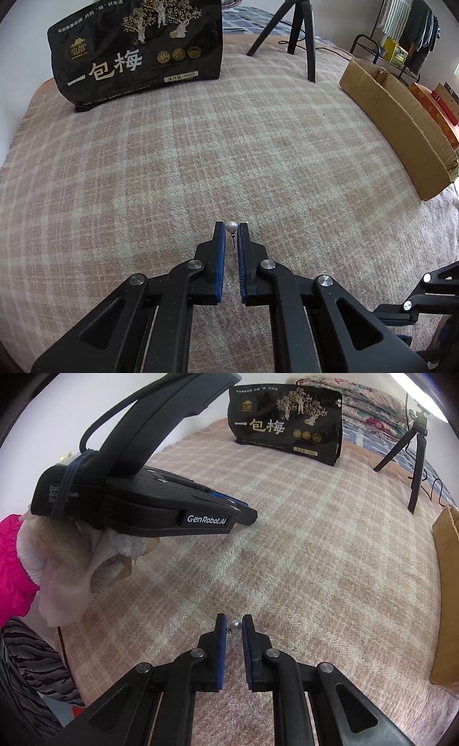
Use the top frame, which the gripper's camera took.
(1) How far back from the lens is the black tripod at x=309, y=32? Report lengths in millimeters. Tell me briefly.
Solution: 210 millimeters or so.
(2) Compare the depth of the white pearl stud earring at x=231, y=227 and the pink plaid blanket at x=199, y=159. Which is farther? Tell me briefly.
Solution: Farther: the pink plaid blanket
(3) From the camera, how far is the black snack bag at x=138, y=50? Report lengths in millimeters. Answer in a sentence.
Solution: Its depth is about 166 millimeters.
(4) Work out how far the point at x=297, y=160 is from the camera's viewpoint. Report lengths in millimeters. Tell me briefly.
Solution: About 168 millimeters.
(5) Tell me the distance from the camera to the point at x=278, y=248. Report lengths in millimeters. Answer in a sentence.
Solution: That's 129 millimeters.
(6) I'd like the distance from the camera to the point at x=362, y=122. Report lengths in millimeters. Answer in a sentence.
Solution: The point at x=362, y=122 sits about 216 millimeters away.
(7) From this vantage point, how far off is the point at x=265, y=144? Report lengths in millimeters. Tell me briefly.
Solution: Close to 175 millimeters.
